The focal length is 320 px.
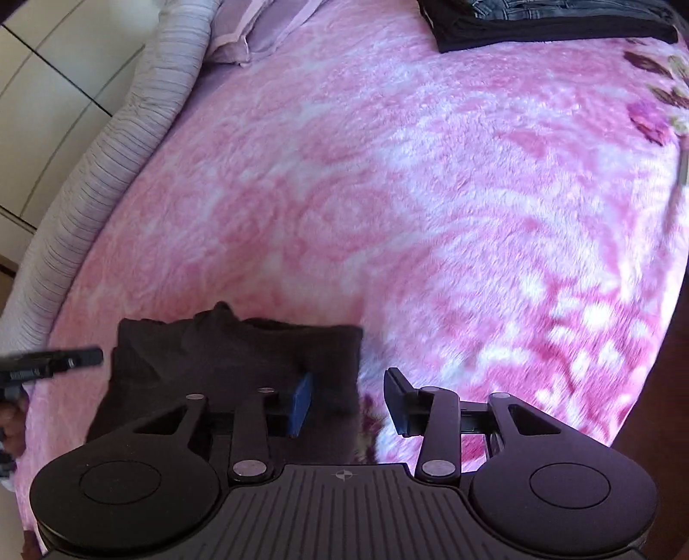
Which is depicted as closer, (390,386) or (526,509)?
(526,509)

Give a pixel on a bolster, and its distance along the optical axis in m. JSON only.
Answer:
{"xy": [107, 172], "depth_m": 0.535}

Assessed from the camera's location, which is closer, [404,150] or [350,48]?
[404,150]

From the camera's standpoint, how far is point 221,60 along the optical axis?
0.570 metres

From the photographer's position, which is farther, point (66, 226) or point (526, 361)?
point (66, 226)

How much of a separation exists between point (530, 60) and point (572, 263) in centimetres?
23.4

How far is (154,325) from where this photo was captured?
235 millimetres

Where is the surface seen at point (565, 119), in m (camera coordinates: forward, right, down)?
(0.177, 0.188, -0.147)

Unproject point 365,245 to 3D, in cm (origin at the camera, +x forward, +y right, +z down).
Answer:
(22.6, 2.3, -3.9)

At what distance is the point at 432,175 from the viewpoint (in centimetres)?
22.0

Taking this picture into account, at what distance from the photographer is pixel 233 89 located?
0.476 metres

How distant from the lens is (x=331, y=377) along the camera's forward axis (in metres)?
0.165

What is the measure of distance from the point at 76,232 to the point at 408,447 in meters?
0.774

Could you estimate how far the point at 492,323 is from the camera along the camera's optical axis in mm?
167

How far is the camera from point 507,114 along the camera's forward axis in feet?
0.669

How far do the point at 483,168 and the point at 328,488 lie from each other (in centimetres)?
22.7

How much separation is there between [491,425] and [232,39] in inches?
29.83

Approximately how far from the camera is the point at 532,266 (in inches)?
6.50

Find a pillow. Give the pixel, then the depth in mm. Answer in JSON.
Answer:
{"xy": [258, 30], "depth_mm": 495}
